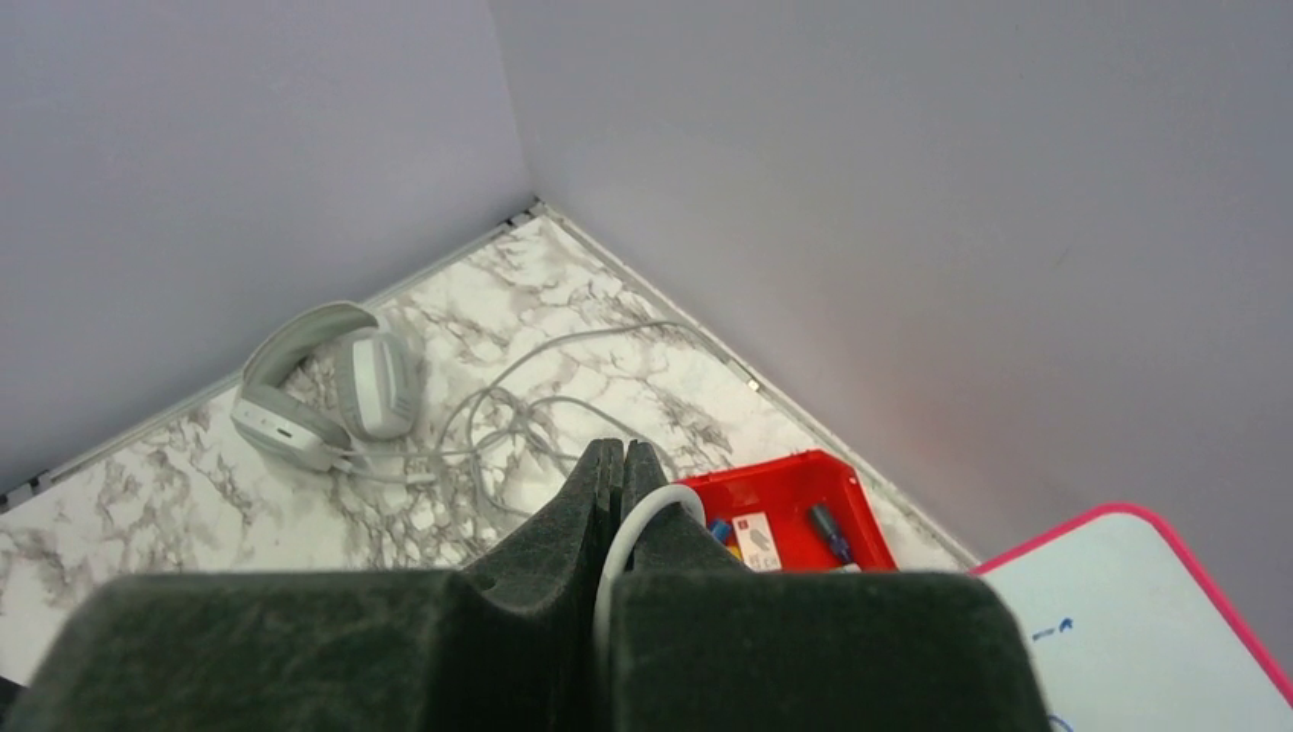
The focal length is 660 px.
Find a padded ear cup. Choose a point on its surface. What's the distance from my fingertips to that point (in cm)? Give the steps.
Where the fingertips would meet: pixel (626, 454), depth ≈ 14.9 cm
Padded ear cup: pixel (263, 395), depth ≈ 61.7 cm
Forward = object depth - fingertip depth = 61.7 - 14.9 = 46.8 cm
Right of the fingertips ≈ -35.9 cm
Down from the fingertips ≈ 0.5 cm
Total distance = √(forward² + right² + down²) = √(46.8² + (-35.9)² + 0.5²) = 59.0 cm
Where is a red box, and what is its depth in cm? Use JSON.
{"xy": [782, 487], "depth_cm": 59.4}
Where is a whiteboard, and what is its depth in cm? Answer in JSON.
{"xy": [1151, 662], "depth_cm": 33.7}
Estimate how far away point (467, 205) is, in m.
0.890
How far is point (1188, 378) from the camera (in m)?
0.358
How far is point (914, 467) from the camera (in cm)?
60.3
